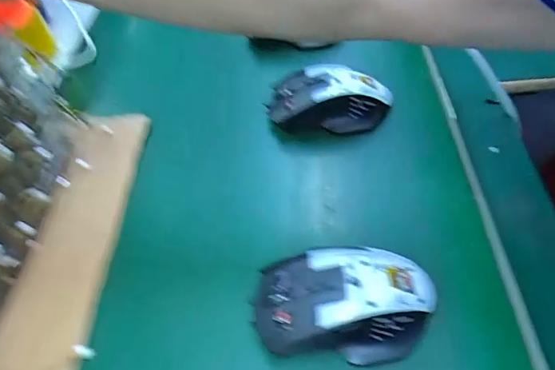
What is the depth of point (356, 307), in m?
0.276
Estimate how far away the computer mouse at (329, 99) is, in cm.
43.0
